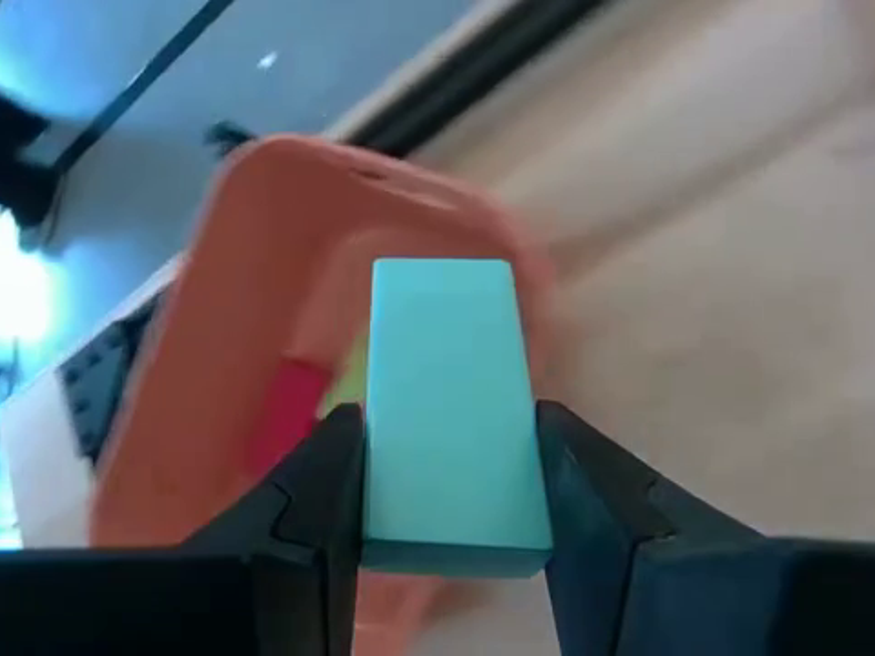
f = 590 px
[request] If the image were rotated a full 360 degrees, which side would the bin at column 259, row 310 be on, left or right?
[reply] left
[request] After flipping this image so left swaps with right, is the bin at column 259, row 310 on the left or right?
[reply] right
